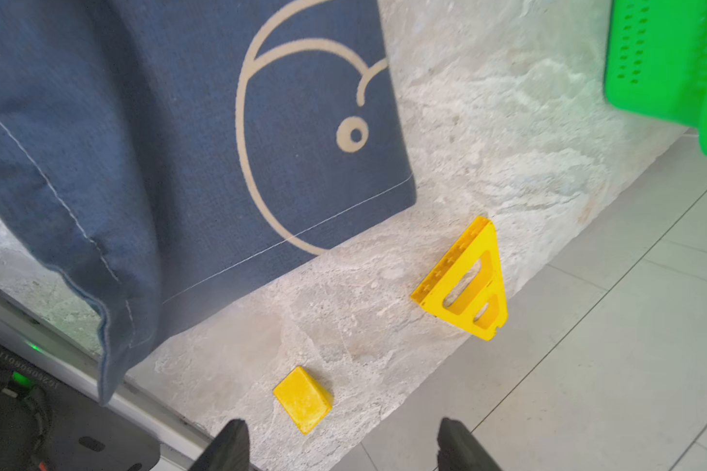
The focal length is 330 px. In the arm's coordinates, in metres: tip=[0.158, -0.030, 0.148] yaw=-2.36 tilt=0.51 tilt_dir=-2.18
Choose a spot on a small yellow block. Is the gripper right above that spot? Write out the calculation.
Small yellow block: at (304, 400)
Where the gripper would land: (247, 257)
Gap right in the image ~ 0.032 m
Gap up in the image ~ -0.125 m
Image right, in the arm's axes = (cos(yaw), sin(yaw)) = (cos(-2.36), sin(-2.36)) = (-0.710, -0.704)
Image up, in the arm's axes = (-sin(yaw), cos(yaw)) = (0.704, -0.710)
Move = gap right * image right + gap up * image up = 0.032 * (-0.710, -0.704) + (-0.125) * (0.704, -0.710) = (-0.111, 0.066) m
New position = tip + move = (0.158, -0.030) + (-0.111, 0.066) = (0.047, 0.036) m
Distance to move = sqrt((-0.111)**2 + 0.066**2) = 0.129 m
Lined up (within 0.02 m)? 0.129 >= 0.02, so no
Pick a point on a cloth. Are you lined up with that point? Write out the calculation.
Cloth: at (118, 117)
Where the gripper would land: (247, 257)
Gap right in the image ~ -0.050 m
Gap up in the image ~ 0.078 m
Image right, in the arm's axes = (cos(yaw), sin(yaw)) = (cos(-2.36), sin(-2.36)) = (-0.710, -0.704)
Image up, in the arm's axes = (-sin(yaw), cos(yaw)) = (0.704, -0.710)
Move = gap right * image right + gap up * image up = -0.050 * (-0.710, -0.704) + 0.078 * (0.704, -0.710) = (0.090, -0.020) m
New position = tip + move = (0.158, -0.030) + (0.090, -0.020) = (0.248, -0.050) m
Distance to move = sqrt(0.090**2 + (-0.020)**2) = 0.092 m
Lined up (within 0.02 m)? 0.092 >= 0.02, so no
